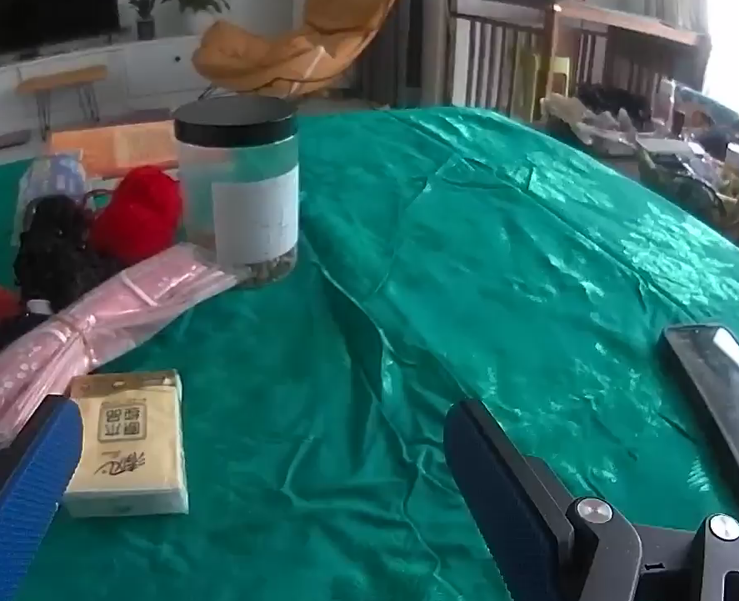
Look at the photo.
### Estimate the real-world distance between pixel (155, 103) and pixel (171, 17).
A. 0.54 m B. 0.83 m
A.

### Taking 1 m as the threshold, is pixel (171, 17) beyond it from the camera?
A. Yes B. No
A.

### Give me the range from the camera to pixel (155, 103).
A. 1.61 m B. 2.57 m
B.

